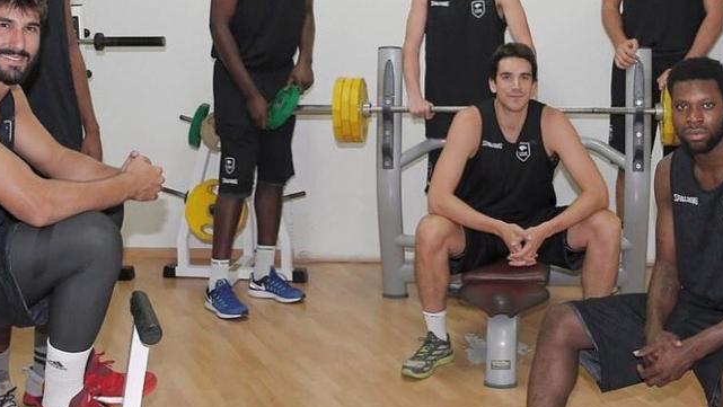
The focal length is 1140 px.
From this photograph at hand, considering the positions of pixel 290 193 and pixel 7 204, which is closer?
pixel 7 204

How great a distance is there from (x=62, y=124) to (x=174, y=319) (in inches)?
48.6

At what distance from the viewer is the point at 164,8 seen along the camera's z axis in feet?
15.1

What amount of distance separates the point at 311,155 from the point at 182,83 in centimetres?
61

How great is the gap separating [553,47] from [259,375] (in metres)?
2.03

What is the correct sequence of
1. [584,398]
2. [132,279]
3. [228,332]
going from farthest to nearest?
[132,279] → [228,332] → [584,398]

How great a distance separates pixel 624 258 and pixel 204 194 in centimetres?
163

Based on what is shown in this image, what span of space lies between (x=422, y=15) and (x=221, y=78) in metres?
0.74

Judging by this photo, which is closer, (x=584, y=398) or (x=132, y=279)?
(x=584, y=398)

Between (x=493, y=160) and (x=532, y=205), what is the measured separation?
18cm

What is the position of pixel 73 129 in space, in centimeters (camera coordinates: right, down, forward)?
(-72, -19, 281)

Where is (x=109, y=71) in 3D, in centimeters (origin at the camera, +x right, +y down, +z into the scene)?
(-104, -54, 465)

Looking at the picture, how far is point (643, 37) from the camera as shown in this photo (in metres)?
3.89

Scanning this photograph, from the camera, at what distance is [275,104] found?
3.92 m

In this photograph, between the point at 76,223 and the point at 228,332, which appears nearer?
the point at 76,223

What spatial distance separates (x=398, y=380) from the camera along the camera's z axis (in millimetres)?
3218

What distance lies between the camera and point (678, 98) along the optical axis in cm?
234

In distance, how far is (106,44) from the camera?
387 cm

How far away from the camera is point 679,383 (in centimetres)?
317

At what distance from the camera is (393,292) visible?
4143 mm

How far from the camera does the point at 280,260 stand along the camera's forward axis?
4635mm

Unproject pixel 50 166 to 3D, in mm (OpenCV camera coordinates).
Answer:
(-652, -78, 2361)

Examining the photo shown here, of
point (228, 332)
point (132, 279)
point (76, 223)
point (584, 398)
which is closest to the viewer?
point (76, 223)
